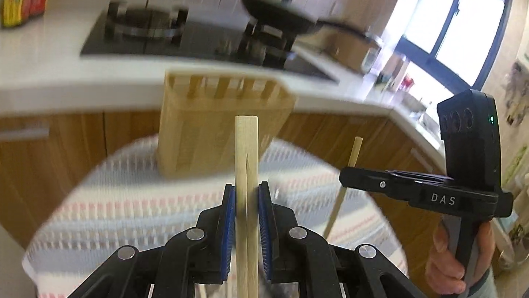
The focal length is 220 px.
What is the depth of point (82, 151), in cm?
33.3
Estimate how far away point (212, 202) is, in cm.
31.6
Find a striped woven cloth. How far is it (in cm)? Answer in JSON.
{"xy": [124, 204], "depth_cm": 26.1}
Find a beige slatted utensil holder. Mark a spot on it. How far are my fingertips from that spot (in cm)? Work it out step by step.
Where the fingertips would meet: at (247, 194), depth ≈ 13.1 cm
Beige slatted utensil holder: at (202, 106), depth ≈ 24.8 cm
Ahead = object depth − fingertip depth = 24.8 − 13.1 = 11.7 cm
Right of the fingertips ≈ -5.1 cm
Down from the fingertips ≈ -6.7 cm
Total distance = √(ahead² + right² + down²) = √(11.7² + (-5.1)² + (-6.7)²) = 14.4 cm
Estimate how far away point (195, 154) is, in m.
0.308
